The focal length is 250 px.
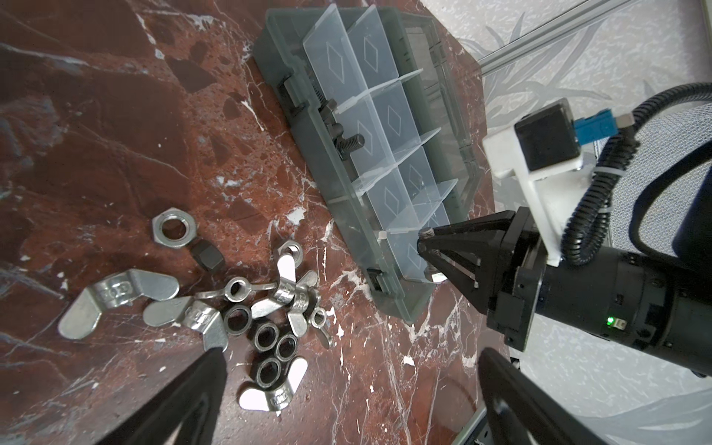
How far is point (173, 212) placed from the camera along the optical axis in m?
0.165

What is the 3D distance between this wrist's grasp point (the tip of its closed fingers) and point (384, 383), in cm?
25.1

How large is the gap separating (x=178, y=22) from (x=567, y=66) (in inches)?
29.59

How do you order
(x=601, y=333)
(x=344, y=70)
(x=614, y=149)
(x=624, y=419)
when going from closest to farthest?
(x=614, y=149), (x=601, y=333), (x=344, y=70), (x=624, y=419)

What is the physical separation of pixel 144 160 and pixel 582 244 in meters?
0.283

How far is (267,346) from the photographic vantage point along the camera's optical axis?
200mm

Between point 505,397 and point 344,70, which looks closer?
point 505,397

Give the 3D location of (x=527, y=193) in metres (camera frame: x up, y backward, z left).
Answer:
(0.017, -0.157, -0.109)

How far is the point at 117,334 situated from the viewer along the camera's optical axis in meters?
0.151

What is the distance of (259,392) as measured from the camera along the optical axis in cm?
19.5

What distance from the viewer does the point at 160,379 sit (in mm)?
162

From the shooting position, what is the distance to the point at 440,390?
1.268 feet

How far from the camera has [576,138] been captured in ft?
0.458

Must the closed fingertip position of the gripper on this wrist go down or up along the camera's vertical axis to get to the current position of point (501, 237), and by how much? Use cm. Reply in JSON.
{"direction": "up", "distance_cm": 4.0}

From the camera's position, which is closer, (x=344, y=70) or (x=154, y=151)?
(x=154, y=151)

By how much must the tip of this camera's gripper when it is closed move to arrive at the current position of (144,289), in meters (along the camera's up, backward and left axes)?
(0.013, -0.056, 0.126)

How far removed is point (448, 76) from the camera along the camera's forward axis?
1.606 feet

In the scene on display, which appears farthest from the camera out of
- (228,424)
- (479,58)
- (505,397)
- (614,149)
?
(479,58)

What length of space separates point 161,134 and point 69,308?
0.362ft

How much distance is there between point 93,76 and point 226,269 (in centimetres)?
14.0

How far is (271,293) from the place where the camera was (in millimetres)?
210

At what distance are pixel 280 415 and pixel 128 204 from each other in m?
0.193

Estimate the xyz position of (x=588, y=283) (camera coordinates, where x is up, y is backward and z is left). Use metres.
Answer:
(-0.036, -0.157, -0.147)

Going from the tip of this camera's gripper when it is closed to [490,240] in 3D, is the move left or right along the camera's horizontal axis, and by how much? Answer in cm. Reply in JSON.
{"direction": "right", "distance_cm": 10.2}

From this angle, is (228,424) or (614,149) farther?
(228,424)

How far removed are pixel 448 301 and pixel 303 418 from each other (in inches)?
11.43

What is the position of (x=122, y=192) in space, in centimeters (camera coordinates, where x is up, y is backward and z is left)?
(1.7, -15.8, 14.7)
